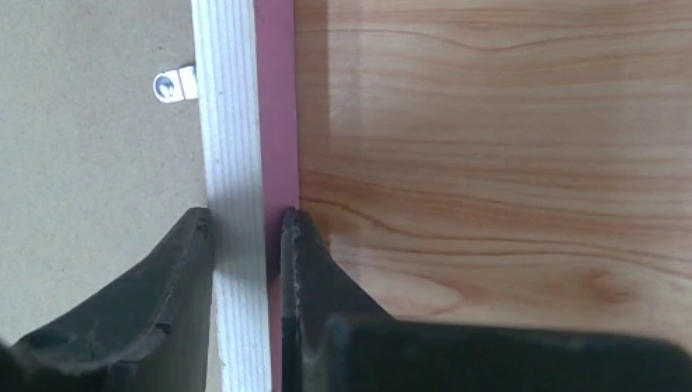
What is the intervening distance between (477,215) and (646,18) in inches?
2.02

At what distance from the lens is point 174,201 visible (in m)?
0.162

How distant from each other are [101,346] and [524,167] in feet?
0.316

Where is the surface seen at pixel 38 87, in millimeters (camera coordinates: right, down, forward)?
(-92, -32, 167)

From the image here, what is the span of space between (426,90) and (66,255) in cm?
12.6

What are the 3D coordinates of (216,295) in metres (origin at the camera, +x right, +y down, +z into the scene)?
(-0.033, 0.025, 0.150)

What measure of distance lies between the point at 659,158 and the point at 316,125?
7.2cm

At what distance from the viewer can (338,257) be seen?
0.518 feet

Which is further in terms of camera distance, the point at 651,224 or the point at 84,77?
the point at 84,77

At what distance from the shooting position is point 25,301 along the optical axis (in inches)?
7.88

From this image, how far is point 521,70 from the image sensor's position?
0.127 m

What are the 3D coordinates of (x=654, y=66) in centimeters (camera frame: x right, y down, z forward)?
(5.7, -2.5, 12.0)

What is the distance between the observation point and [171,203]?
163mm

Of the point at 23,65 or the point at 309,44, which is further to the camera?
the point at 23,65

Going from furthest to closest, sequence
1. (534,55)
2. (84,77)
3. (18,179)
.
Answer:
(18,179) → (84,77) → (534,55)

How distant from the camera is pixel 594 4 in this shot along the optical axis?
11.9 centimetres

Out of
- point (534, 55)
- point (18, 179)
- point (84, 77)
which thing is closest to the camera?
point (534, 55)

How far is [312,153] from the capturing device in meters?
0.150

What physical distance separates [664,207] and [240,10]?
9.5cm

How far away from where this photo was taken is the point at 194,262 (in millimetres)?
107

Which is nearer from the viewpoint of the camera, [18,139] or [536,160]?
[536,160]

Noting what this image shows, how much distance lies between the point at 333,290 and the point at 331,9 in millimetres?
70

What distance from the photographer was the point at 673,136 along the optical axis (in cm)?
12.3
